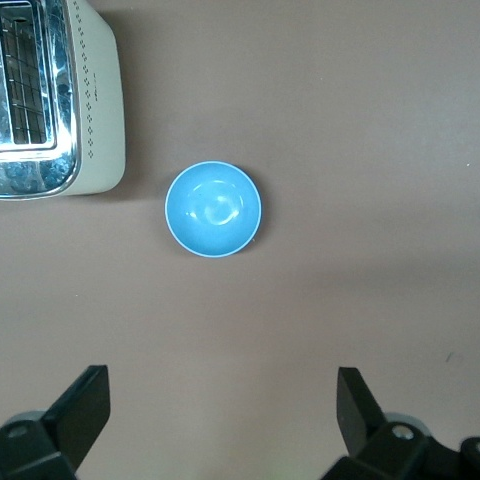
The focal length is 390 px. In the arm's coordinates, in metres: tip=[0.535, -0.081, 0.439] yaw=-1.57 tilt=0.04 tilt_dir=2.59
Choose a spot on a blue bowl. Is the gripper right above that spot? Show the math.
Blue bowl: at (214, 209)
Where the gripper would land: (246, 250)
Gap right in the picture ≈ -0.046 m
Gap up in the picture ≈ 0.064 m
Picture right, in the arm's axes = (cos(yaw), sin(yaw)) = (cos(-1.57), sin(-1.57)) = (0.001, -1.000)
Picture up, in the arm's axes = (-sin(yaw), cos(yaw)) = (1.000, 0.001)
Move = gap right · picture right + gap up · picture up = -0.046 · (0.001, -1.000) + 0.064 · (1.000, 0.001) = (0.064, 0.046) m
New position = tip + move = (0.535, -0.081) + (0.064, 0.046) = (0.599, -0.035) m
Distance to move = √(0.064² + 0.046²) = 0.079 m
Lined up (within 0.02 m)? 0.079 ≥ 0.02, so no
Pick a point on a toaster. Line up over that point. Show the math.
Toaster: at (19, 95)
Where the gripper would land: (246, 250)
Gap right in the picture ≈ -0.240 m
Gap up in the picture ≈ 0.196 m
Picture right, in the arm's axes = (cos(yaw), sin(yaw)) = (cos(-1.57), sin(-1.57)) = (0.001, -1.000)
Picture up, in the arm's axes = (-sin(yaw), cos(yaw)) = (1.000, 0.001)
Move = gap right · picture right + gap up · picture up = -0.240 · (0.001, -1.000) + 0.196 · (1.000, 0.001) = (0.196, 0.240) m
New position = tip + move = (0.535, -0.081) + (0.196, 0.240) = (0.731, 0.159) m
Distance to move = √(0.196² + 0.240²) = 0.310 m
Lined up before the move (within 0.02 m)? 0.310 ≥ 0.02, so no
